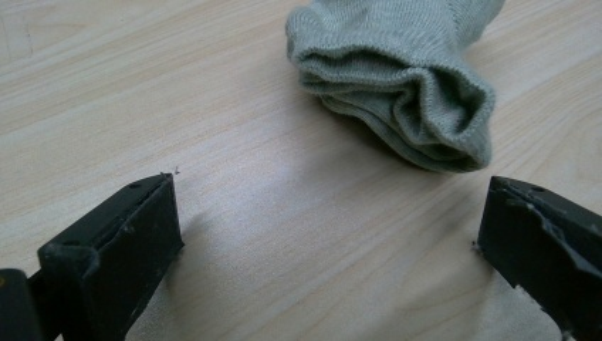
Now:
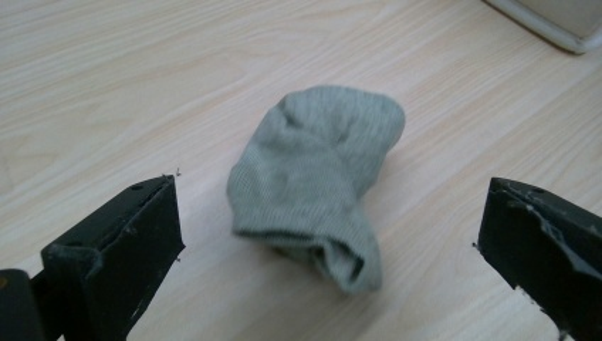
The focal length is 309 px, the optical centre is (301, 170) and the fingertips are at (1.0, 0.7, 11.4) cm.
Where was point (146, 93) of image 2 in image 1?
out of view
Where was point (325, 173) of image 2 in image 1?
[420, 1]
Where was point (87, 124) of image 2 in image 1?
out of view
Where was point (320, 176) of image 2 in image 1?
[413, 3]
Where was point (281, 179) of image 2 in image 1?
[358, 12]
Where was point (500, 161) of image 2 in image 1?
out of view
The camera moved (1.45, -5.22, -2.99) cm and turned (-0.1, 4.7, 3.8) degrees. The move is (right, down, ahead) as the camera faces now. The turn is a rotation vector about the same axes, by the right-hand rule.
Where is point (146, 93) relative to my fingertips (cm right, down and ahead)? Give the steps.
Same point in image 1: out of view, so can't triangulate
Depth by eye ≈ 18.7 cm
Right of the camera = (x − centre x) × depth / focal length = (146 − 301) × 18.7 / 309 = -9.4 cm
Down from the camera = (y − centre y) × depth / focal length = (93 − 170) × 18.7 / 309 = -4.7 cm
Offset = (right, down, depth) − fingertips = (-9.4, -4.7, 18.7) − (1.0, 0.7, 11.4) = (-10.4, -5.4, 7.3) cm
Would the fingertips close on that exact spot? no
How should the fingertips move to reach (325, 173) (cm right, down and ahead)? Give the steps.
Same point in image 1: (420, 1)
Lens distortion: small
Without the rotation = (420, 1) rotated by (0.1, -4.7, -3.8) degrees = (381, -2)
Parallax in y = -2 − 173 = -175 px
Pixels from centre = -2 − 170 = -172 px
Depth = (focal length × move down − pixels from centre × move ahead) / parallax = (309 × (-5.22) − (-172) × (-2.99)) / (-175) = (-1612.98 − 514.28) / (-175) = -2127.26 / (-175) = 12.2 cm
Right of the camera = (x − centre x) × depth / focal length = (325 − 301) × 12.2 / 309 = 0.9 cm
Down from the camera = (y − centre y) × depth / focal length = (173 − 170) × 12.2 / 309 = 0.1 cm
Offset = (right, down, depth) − fingertips = (0.9, 0.1, 12.2) − (1.0, 0.7, 11.4) = (-0.1, -0.6, 0.8) cm
Would the fingertips close on that exact spot? maybe
